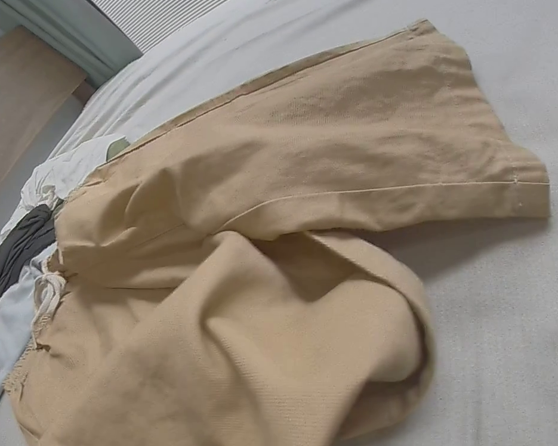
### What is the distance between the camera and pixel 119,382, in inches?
3.7 inches

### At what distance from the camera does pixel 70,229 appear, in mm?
230 millimetres

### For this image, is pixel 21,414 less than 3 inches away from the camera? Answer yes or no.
no

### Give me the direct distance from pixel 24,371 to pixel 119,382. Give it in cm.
23.9 centimetres

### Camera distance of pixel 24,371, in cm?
21.1 centimetres

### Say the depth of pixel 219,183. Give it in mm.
164 millimetres

